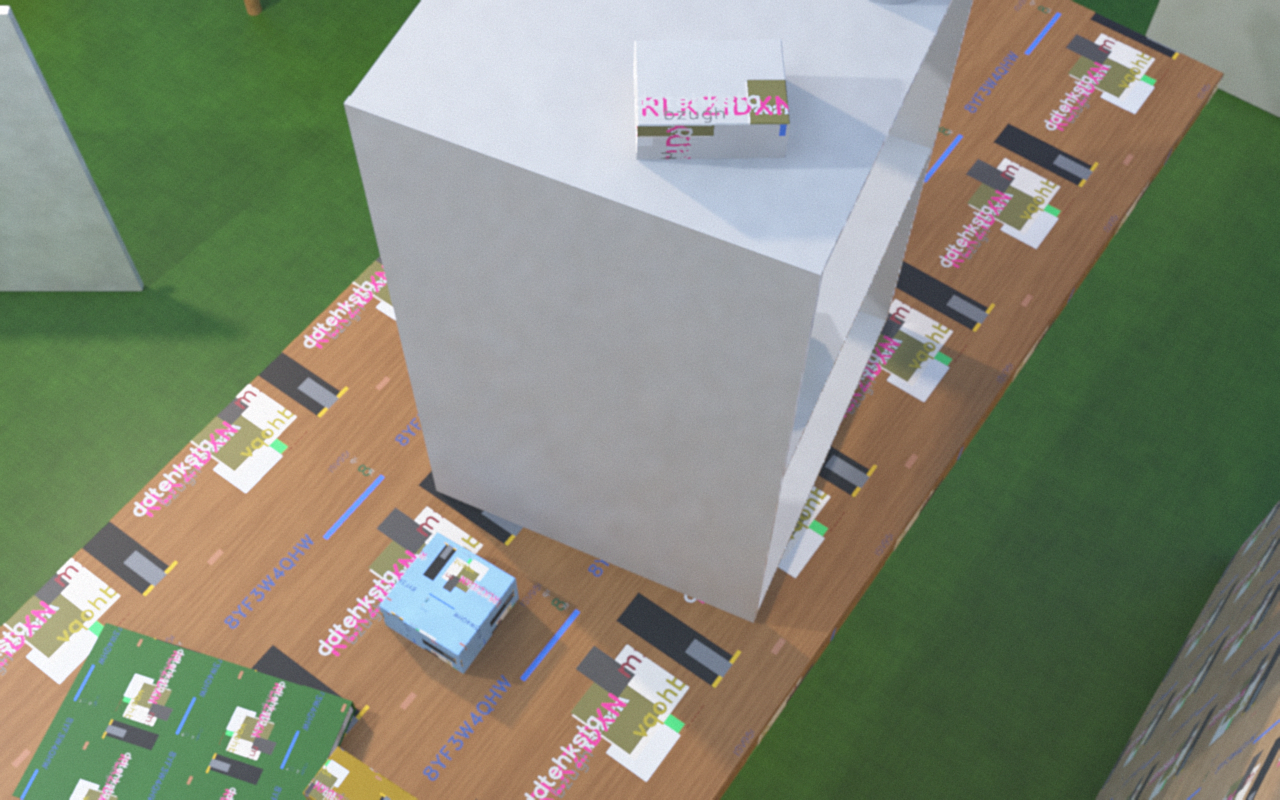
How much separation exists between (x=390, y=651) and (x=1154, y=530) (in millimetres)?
1456

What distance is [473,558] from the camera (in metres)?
1.273

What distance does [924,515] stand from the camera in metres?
2.316

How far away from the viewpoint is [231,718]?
1.222 metres

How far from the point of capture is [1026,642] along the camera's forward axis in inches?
86.89

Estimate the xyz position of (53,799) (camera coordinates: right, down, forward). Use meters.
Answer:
(-0.475, 0.324, 1.185)

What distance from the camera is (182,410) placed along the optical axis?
7.891 ft

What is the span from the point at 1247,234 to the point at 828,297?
1.747 metres

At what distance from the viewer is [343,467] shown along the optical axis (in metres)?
1.368

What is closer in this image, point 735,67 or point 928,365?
point 735,67

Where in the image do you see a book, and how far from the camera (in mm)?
(181, 729), 1216 mm

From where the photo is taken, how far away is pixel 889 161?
122.4 cm

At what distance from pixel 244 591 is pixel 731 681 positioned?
0.439 m

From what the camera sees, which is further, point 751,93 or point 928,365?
point 928,365

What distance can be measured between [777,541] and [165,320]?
4.994ft

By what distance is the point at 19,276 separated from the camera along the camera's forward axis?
97.88 inches

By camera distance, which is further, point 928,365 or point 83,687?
point 928,365

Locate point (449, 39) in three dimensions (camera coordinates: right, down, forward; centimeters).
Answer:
(-12.2, -23.2, 94.1)
